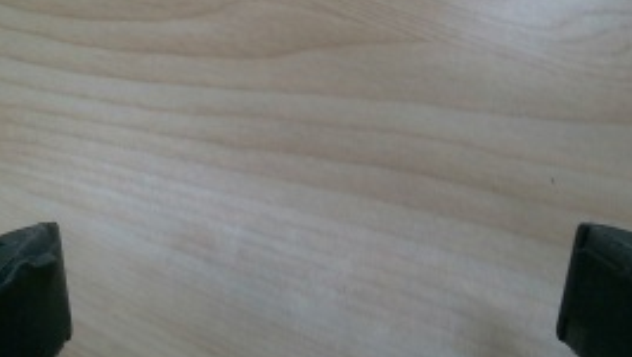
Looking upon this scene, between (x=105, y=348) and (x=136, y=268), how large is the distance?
0.066 feet

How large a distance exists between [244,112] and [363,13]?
50 millimetres

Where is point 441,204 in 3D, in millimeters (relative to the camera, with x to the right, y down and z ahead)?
(31, 7, 131)

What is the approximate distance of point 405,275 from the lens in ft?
0.399

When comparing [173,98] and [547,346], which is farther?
[173,98]

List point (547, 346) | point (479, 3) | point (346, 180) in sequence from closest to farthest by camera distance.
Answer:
point (547, 346), point (346, 180), point (479, 3)

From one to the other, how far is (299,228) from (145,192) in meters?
0.042

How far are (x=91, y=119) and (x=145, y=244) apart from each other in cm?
4.5

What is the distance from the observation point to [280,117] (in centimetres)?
14.4

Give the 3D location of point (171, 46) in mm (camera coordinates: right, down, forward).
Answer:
(-45, -41, 157)

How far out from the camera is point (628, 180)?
0.437ft

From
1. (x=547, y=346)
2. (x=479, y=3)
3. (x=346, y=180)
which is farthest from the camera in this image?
(x=479, y=3)

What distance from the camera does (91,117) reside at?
14.5 cm

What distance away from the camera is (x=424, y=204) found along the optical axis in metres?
0.131

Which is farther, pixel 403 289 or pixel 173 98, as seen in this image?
pixel 173 98

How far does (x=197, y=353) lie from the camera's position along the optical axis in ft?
0.371

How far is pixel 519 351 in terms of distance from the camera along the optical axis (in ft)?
0.372

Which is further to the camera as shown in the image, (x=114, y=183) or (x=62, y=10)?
(x=62, y=10)

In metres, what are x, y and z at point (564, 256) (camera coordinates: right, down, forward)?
(0.058, 0.018, 0.124)

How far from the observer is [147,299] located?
0.119 m

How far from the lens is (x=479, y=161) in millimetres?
136

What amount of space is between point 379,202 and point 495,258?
30 mm

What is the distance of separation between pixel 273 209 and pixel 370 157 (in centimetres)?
2.9
